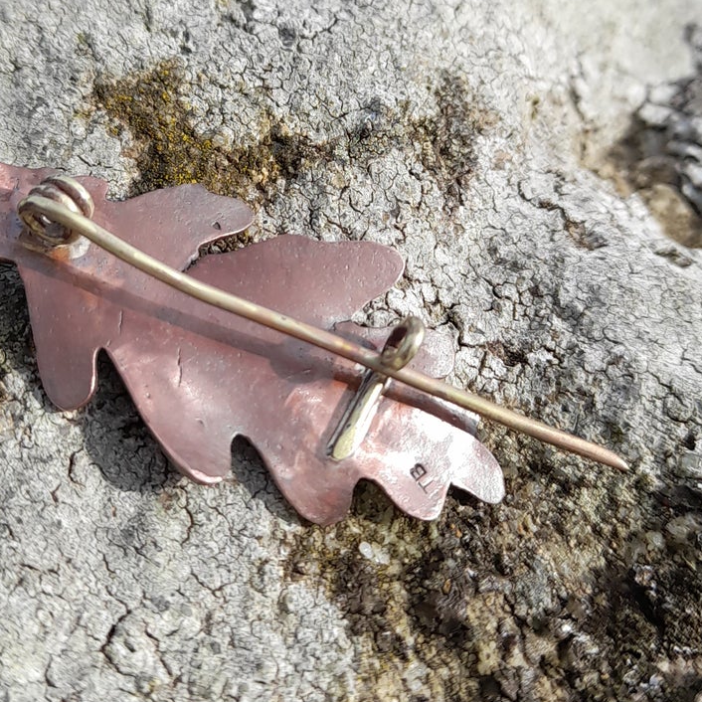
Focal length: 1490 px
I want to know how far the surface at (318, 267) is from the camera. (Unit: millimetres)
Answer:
133 millimetres, roughly.
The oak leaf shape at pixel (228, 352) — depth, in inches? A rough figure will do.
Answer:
5 inches from the camera.
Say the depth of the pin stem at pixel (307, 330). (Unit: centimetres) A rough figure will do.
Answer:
13 centimetres or so.
